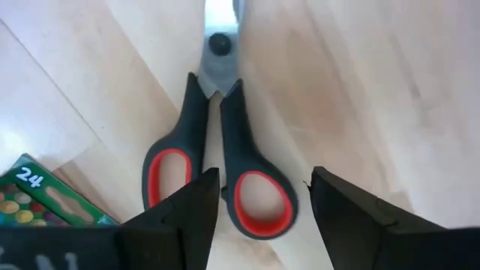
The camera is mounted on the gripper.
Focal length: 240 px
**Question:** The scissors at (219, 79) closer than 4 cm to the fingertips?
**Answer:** No

